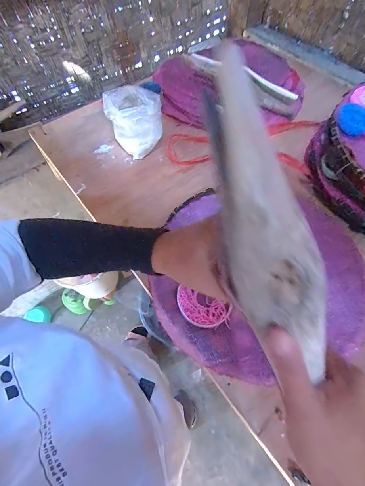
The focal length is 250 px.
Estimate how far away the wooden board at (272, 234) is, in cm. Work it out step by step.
Edge pixels: (204, 90), (315, 385)
True size ≈ 22.5 cm
Apparent size = sqrt((315 - 204)^2 + (385 - 90)^2) = 315 px
Depth = focal length * true size / apparent size = 250 * 22.5 / 315 = 17.9 cm
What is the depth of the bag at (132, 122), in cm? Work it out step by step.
Edge pixels: (134, 85), (134, 159)
True size ≈ 16.5 cm
Apparent size = 159 - 85 = 74 px
Depth = focal length * true size / apparent size = 250 * 16.5 / 74 = 55.7 cm
